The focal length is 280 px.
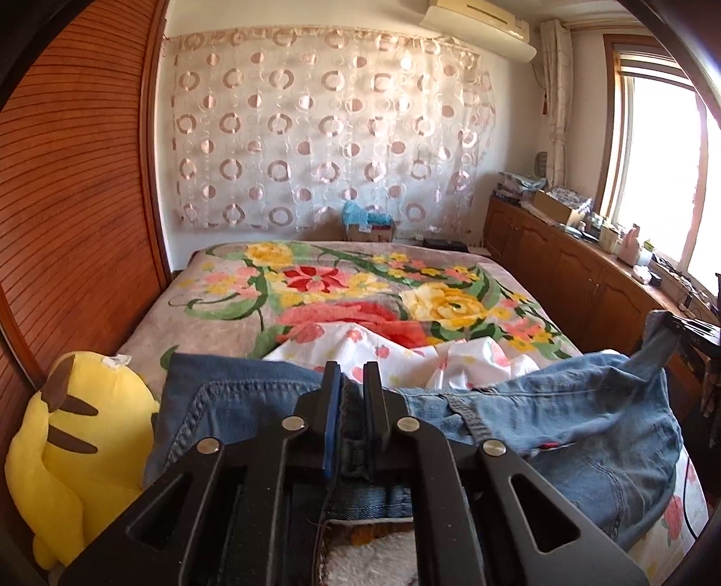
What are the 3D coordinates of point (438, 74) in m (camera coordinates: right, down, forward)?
(0.540, -1.453, 1.269)

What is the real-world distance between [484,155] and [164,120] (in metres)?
2.155

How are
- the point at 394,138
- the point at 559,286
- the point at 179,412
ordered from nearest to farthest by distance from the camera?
the point at 179,412 → the point at 559,286 → the point at 394,138

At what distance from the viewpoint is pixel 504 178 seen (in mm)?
1644

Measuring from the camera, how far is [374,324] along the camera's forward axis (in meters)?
0.739

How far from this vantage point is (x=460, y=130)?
58.63 inches

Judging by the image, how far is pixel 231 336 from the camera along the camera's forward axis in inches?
24.22

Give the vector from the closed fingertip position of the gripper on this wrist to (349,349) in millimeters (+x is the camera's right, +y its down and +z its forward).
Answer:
(-9, 60, 432)

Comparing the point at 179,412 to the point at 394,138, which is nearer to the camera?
the point at 179,412

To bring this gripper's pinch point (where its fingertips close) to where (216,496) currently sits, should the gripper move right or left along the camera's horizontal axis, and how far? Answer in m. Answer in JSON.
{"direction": "left", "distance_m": 0.032}

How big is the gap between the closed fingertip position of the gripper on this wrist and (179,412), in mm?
117

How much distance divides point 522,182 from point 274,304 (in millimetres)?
1716

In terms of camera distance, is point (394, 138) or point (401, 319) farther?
point (394, 138)

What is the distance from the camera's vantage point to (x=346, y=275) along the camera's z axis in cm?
98.3

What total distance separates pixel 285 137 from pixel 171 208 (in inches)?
35.24

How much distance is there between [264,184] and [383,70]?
1047 mm

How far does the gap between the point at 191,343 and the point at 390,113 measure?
163.5 centimetres

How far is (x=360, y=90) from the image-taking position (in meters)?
1.313

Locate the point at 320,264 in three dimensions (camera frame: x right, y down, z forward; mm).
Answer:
(-128, -143, 1036)

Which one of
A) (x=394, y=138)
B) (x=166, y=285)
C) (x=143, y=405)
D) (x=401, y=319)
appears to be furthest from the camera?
(x=394, y=138)

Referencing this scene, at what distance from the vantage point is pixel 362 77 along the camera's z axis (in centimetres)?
126.6

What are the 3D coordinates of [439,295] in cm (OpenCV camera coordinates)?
(29.1, -2.2, 92.2)

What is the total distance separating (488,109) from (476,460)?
6.994 feet

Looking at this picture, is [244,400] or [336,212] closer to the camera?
[244,400]

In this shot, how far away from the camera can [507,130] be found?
1512mm

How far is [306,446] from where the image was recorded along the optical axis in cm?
6.9

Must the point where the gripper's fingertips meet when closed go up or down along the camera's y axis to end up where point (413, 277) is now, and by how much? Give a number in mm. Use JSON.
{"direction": "up", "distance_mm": 128}
